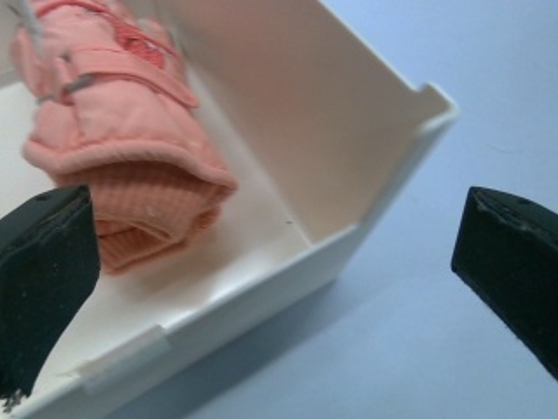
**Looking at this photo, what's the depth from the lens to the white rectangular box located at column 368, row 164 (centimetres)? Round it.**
The distance from the camera to the white rectangular box located at column 368, row 164 is 18 centimetres.

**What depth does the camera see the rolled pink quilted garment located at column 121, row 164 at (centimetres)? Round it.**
The rolled pink quilted garment located at column 121, row 164 is at a depth of 15 centimetres.

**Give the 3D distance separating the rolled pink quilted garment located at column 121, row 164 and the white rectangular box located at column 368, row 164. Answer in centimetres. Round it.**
The distance separating the rolled pink quilted garment located at column 121, row 164 and the white rectangular box located at column 368, row 164 is roughly 11 centimetres.

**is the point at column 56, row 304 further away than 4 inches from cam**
No.

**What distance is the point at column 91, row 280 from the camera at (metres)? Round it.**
The z-distance from the camera to the point at column 91, row 280 is 0.08 metres.

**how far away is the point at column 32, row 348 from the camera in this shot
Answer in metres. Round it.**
From where the picture was taken, the point at column 32, row 348 is about 0.06 metres away.

